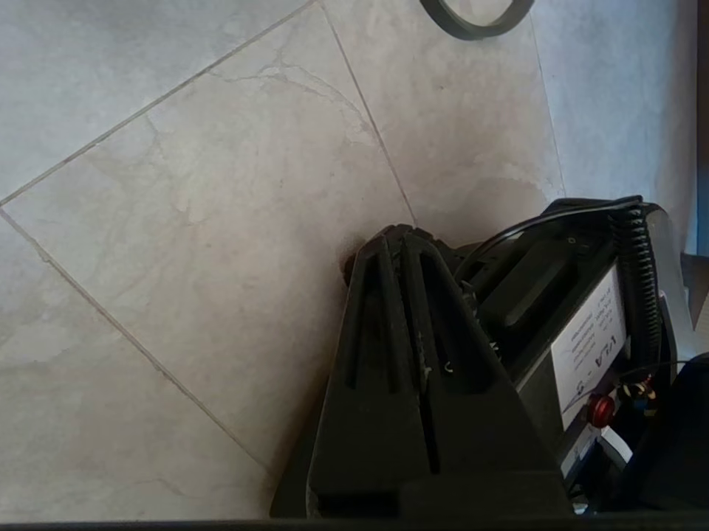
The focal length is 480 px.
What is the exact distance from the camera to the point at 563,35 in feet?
2.218

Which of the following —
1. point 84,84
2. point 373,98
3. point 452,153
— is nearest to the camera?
point 84,84

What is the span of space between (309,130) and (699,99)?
1.040 metres

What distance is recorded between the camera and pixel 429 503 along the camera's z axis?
0.064 metres

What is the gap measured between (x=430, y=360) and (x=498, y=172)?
593 mm

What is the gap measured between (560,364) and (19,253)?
1.216ft

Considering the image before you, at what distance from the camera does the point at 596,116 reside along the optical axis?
0.767 m

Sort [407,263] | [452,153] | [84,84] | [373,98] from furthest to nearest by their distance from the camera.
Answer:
1. [452,153]
2. [373,98]
3. [84,84]
4. [407,263]

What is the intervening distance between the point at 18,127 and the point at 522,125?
568mm

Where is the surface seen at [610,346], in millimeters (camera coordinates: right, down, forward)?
(200, 63, 376)

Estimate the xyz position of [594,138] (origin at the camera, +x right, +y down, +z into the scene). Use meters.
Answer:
(0.387, -0.206, 0.780)

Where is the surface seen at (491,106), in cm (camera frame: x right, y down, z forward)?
(17.0, -19.8, 60.4)

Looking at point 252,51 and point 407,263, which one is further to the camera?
point 252,51

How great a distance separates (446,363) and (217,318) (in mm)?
361

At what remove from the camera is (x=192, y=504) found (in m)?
0.446

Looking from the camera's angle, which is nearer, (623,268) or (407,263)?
(407,263)

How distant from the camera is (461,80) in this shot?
56.0 cm

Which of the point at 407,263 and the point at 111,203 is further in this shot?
the point at 111,203

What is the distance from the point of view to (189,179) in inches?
15.02

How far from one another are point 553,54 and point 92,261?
0.633 m

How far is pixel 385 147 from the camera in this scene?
0.506m

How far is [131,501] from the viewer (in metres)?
0.408

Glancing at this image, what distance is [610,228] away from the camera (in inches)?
13.49
